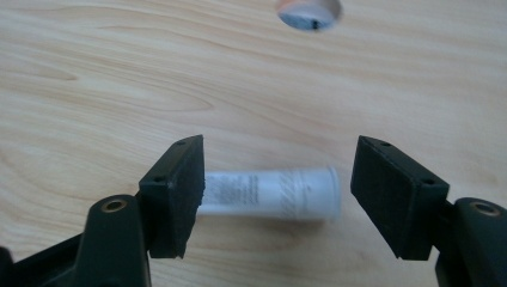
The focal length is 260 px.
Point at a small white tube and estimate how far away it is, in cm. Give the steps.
Location: (293, 194)
Opposite edges: (267, 171), (269, 216)
Span in the image = √((269 − 267)² + (216 − 171)²) = 45 px
True span ≈ 2.3 cm
Depth = focal length × true span ÷ span in the image = 260 × 2.3 ÷ 45 = 13.3 cm
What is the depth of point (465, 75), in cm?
16.6
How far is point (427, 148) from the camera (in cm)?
14.7
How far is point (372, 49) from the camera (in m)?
0.178
